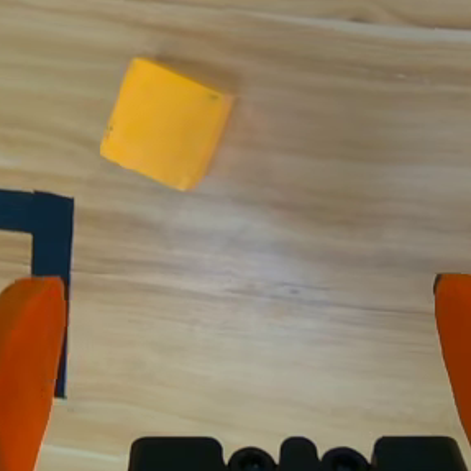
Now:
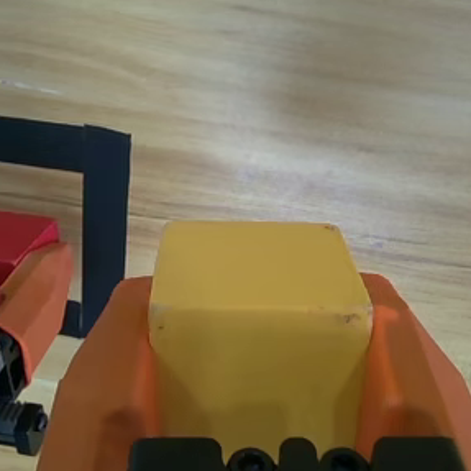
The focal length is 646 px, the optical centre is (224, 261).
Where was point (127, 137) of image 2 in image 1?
[70, 200]
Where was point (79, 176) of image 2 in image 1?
[29, 237]
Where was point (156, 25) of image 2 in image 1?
[96, 105]
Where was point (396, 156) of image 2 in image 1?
[303, 212]
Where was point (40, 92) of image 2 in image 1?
out of view
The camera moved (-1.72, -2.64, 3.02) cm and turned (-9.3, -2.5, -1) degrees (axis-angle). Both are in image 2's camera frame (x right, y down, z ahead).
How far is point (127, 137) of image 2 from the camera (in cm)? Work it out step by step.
Match in image 1: (70, 200)
Lens distortion: small
With the camera's turn undone = (70, 200) rotated by (9.3, 2.5, 1) degrees = (98, 90)
Shift in y = 90 - 137 = -47 px
Pixels from centre = 90 - 261 = -171 px
Depth = (focal length * move down - pixels from centre * move ahead) / shift = (646 * (-2.64) - (-171) * 3.02) / (-47) = (-1705.44 - (-516.42)) / (-47) = -1189.02 / (-47) = 25.3 cm
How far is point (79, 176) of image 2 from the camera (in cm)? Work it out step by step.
Match in image 1: (29, 237)
Lens distortion: small
With the camera's turn undone = (29, 237) rotated by (9.3, 2.5, 1) degrees = (57, 128)
Shift in y = 128 - 176 = -48 px
Pixels from centre = 128 - 261 = -133 px
Depth = (focal length * move down - pixels from centre * move ahead) / shift = (646 * (-2.64) - (-133) * 3.02) / (-48) = (-1705.44 - (-401.66)) / (-48) = -1303.78 / (-48) = 27.2 cm
